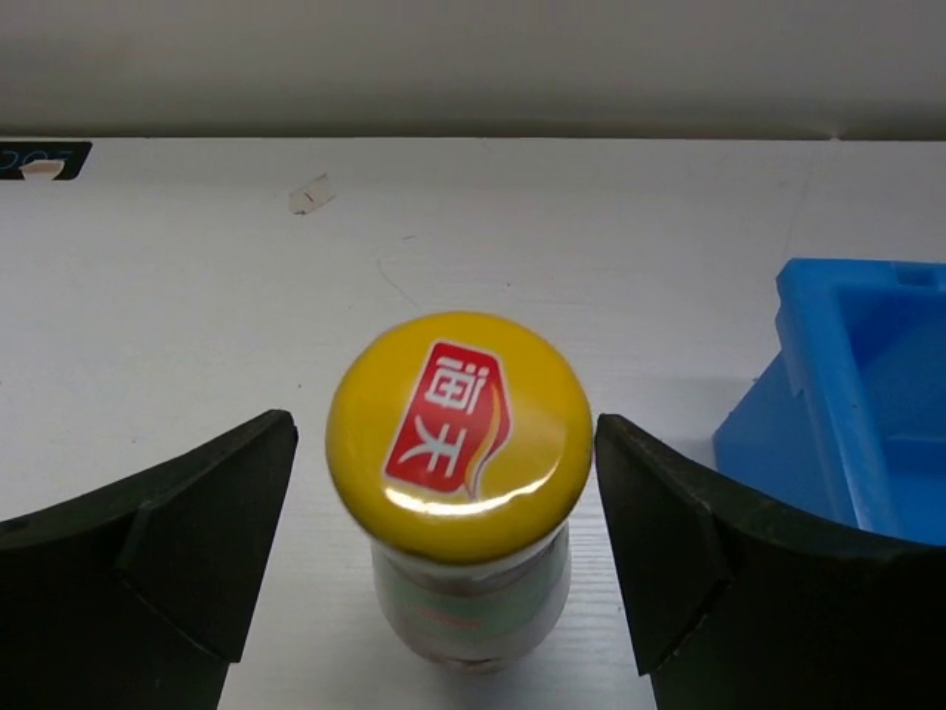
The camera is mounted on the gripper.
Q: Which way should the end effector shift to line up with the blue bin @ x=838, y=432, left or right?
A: right
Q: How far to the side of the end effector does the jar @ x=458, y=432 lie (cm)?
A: 0.5 right
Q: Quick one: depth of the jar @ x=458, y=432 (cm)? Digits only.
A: 6.7
